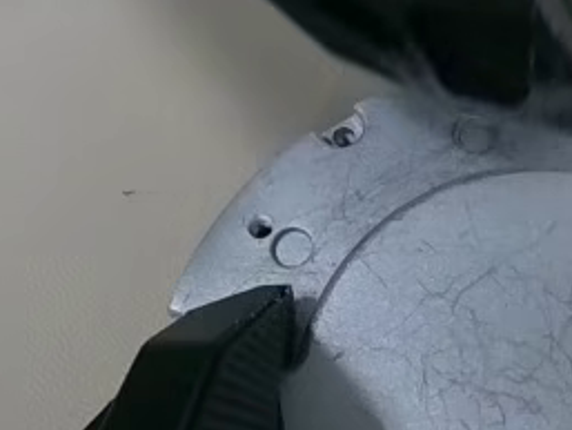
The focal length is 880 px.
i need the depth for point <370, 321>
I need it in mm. Approximately 96 millimeters.
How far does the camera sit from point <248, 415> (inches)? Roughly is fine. About 3 inches.
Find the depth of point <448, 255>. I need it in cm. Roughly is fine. About 10 centimeters from the camera.
